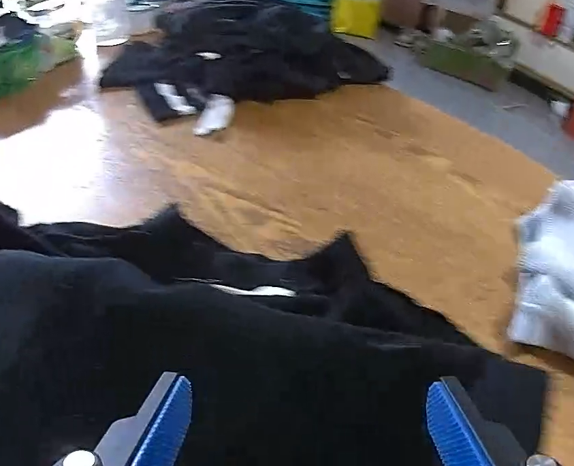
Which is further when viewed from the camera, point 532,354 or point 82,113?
point 82,113

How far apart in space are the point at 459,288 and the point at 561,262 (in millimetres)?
94

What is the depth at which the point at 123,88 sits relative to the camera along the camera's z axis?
0.543 m

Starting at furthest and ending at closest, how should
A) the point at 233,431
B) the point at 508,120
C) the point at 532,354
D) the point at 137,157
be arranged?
the point at 508,120, the point at 137,157, the point at 532,354, the point at 233,431

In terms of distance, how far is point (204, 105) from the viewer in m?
0.494

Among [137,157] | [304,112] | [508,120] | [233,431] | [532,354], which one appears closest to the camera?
[233,431]

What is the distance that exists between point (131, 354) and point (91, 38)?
2.498 feet

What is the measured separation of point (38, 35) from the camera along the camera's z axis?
1.798 feet

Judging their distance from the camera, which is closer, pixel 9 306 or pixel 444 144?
pixel 9 306

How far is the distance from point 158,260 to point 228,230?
80 millimetres

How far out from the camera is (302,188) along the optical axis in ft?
1.295

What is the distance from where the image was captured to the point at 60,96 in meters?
0.530

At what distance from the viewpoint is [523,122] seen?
166.9 cm

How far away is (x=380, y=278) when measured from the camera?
0.320m

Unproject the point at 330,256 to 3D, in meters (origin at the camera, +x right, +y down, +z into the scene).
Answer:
(0.029, 0.015, 0.279)

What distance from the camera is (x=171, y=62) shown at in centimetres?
52.9

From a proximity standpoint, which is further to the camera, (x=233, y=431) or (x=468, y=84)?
(x=468, y=84)

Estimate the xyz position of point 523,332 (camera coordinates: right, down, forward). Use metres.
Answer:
(0.175, 0.071, 0.269)

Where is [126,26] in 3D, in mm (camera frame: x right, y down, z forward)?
(-321, -418, 727)

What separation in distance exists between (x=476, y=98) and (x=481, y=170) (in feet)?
5.125

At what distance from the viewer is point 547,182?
0.469m

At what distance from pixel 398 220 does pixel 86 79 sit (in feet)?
1.684

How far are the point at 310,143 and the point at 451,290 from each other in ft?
0.750
